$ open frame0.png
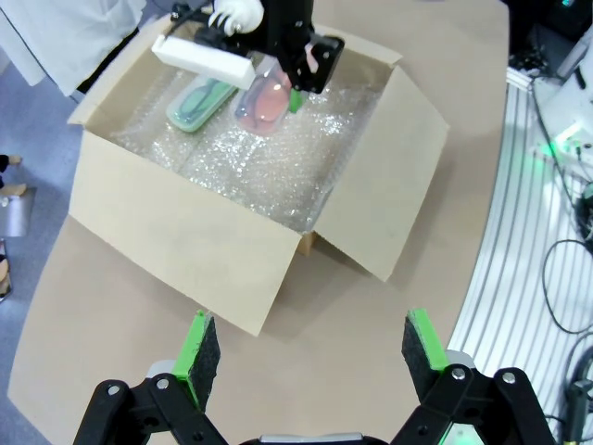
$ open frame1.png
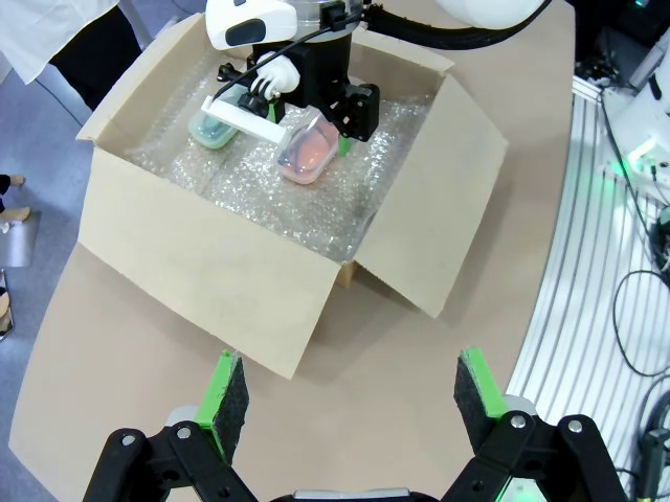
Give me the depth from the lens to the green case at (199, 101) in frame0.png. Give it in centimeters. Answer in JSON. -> {"answer_cm": 45.8}
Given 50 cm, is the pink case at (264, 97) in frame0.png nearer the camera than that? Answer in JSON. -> {"answer": true}
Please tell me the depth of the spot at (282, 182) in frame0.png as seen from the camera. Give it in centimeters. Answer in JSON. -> {"answer_cm": 44.3}
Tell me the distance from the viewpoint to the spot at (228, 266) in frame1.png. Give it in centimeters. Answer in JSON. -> {"answer_cm": 35.8}
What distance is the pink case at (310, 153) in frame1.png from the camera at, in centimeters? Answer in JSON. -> {"answer_cm": 44.6}
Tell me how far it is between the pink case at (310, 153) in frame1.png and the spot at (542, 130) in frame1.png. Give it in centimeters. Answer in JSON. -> {"answer_cm": 33.7}
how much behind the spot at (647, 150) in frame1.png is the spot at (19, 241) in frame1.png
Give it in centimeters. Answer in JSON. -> {"answer_cm": 91.3}
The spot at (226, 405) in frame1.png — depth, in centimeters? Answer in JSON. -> {"answer_cm": 11.1}
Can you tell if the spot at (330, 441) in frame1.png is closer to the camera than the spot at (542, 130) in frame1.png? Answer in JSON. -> {"answer": true}
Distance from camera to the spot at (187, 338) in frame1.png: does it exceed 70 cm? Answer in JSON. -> {"answer": false}
